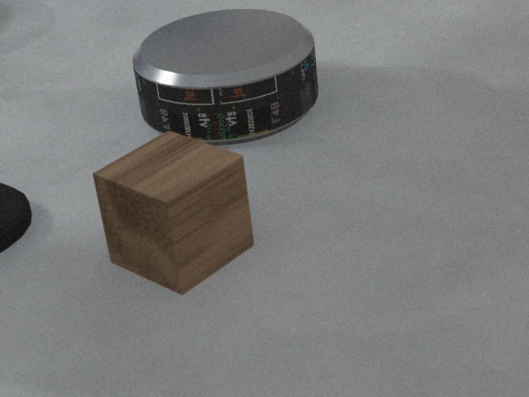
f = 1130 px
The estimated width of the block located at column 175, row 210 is 56 millimeters.
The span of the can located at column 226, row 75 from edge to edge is 83 millimeters.
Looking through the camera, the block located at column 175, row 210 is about 395 millimeters away.
